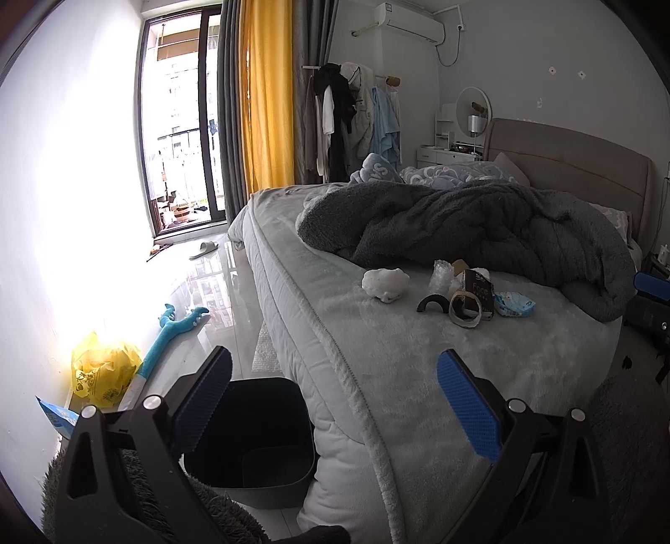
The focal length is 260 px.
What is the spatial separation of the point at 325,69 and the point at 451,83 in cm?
148.6

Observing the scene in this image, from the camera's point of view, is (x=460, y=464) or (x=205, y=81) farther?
(x=205, y=81)

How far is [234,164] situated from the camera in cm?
174.1

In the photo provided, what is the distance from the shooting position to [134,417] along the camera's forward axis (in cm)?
5.6

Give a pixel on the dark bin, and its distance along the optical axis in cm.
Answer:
(256, 440), 52.8 cm

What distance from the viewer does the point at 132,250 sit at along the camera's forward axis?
1.439 m

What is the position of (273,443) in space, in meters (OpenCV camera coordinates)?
(-0.153, 0.424, 0.545)

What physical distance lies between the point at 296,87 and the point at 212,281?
1.633m

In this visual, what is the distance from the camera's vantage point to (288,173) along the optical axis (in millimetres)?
1990

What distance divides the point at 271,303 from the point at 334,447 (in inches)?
14.07

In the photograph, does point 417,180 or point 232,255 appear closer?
point 417,180

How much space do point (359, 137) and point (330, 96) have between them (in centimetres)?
52.2

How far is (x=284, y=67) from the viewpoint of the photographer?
151.2cm

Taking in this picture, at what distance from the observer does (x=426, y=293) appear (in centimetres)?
41.4

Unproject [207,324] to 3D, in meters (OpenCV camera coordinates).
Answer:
(-0.553, 0.209, 1.031)

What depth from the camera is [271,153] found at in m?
1.868

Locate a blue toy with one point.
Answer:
(176, 331)

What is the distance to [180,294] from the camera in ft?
4.076

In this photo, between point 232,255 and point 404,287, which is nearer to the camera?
point 404,287

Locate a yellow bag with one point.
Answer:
(103,368)
